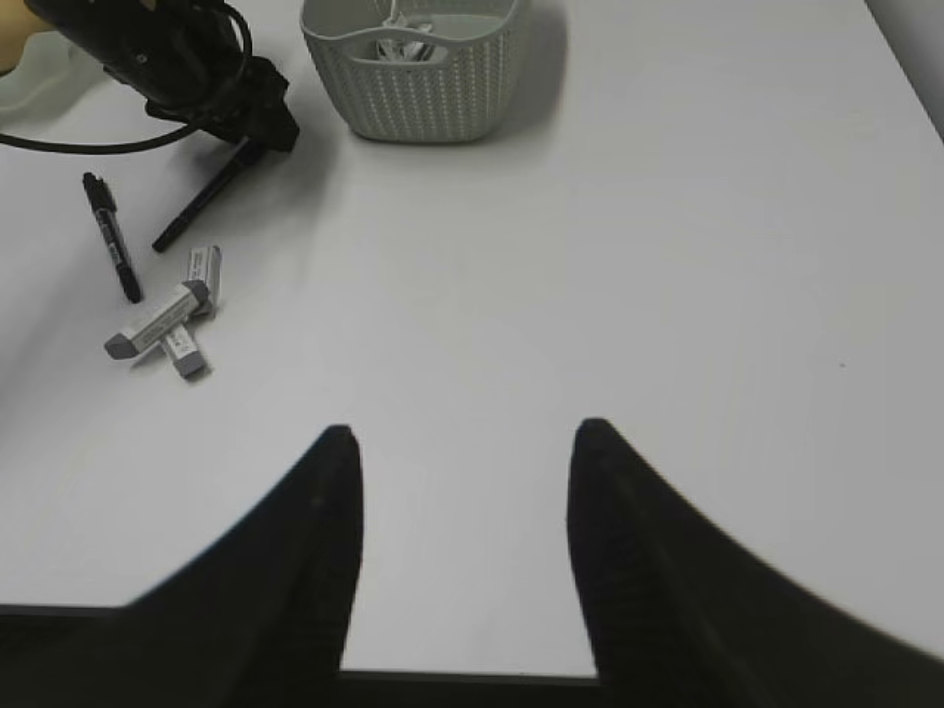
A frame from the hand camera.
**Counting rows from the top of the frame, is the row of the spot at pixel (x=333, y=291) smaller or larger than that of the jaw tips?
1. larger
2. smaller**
2

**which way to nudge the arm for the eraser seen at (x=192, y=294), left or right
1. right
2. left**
2

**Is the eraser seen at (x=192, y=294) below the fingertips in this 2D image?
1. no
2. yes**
1

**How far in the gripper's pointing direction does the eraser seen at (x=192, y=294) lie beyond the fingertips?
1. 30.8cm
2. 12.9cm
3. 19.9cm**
1

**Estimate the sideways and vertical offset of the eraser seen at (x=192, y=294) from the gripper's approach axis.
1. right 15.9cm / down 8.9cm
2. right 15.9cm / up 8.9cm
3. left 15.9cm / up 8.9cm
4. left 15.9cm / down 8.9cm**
4

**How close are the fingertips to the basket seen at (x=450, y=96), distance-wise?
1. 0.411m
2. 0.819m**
1

